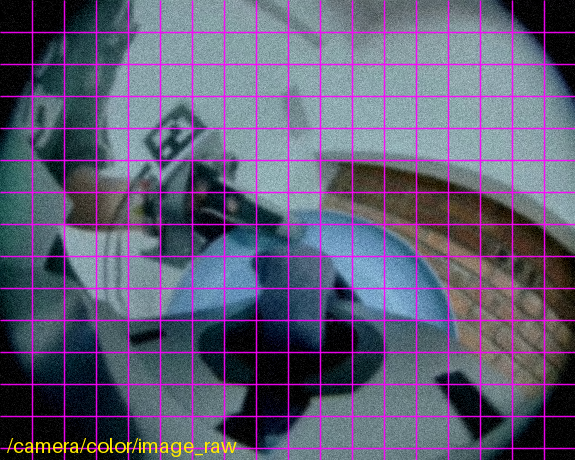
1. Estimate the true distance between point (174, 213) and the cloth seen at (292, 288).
A straight line from point (174, 213) to the cloth seen at (292, 288) would be 10.9 cm long.
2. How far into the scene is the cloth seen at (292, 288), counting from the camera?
In camera coordinates, the cloth seen at (292, 288) has a depth of 7.6 cm.
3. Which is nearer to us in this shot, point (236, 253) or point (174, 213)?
In the depth comparison of point (236, 253) and point (174, 213), the closer one is point (174, 213).
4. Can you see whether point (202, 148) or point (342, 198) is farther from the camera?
Between point (342, 198) and point (202, 148), the one that lies farther from the camera is point (342, 198).
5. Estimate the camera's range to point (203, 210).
Looking through the camera, point (203, 210) is about 11.5 cm away.
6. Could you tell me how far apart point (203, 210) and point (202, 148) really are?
The segment joining point (203, 210) and point (202, 148) has a length of 5.5 cm.
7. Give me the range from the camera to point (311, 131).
The camera is separated from point (311, 131) by 53.7 cm.
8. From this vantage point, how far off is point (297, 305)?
Point (297, 305) lies at roughly 7.3 cm from the camera.
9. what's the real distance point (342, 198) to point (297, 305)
The distance from point (342, 198) to point (297, 305) is 58.7 cm.
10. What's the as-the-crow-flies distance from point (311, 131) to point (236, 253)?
Taking depth into account, point (311, 131) and point (236, 253) are 63.6 cm apart.
